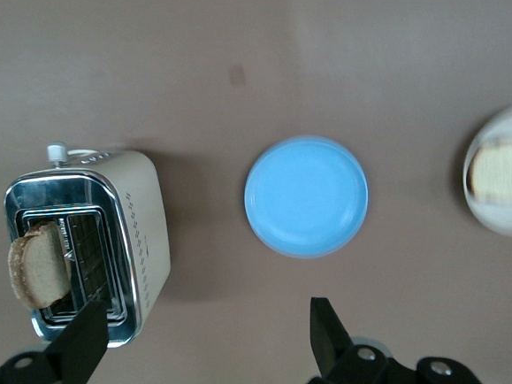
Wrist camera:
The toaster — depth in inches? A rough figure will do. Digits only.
16
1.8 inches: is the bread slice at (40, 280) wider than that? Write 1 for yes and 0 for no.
1
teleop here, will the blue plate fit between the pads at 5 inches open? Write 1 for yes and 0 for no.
0
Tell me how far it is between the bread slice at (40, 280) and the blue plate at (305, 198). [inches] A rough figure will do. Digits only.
16
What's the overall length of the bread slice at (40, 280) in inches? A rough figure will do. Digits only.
4
